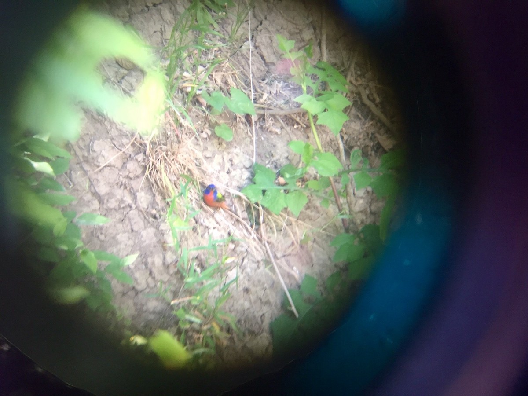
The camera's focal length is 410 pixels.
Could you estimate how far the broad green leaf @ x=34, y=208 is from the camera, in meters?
~0.898 meters.
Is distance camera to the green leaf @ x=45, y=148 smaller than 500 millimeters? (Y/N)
N.
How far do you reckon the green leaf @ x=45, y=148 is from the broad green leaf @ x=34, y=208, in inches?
~5.3 inches.
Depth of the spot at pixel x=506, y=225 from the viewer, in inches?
~29.3 inches.
